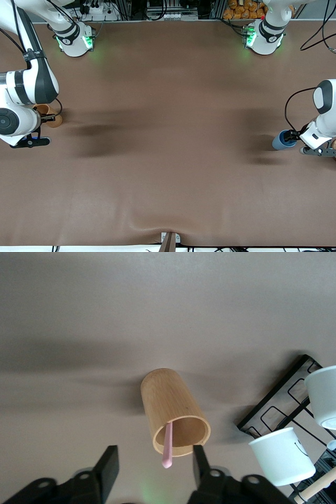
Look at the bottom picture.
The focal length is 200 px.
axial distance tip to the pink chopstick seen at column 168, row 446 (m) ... 0.03
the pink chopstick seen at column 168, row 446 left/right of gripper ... right
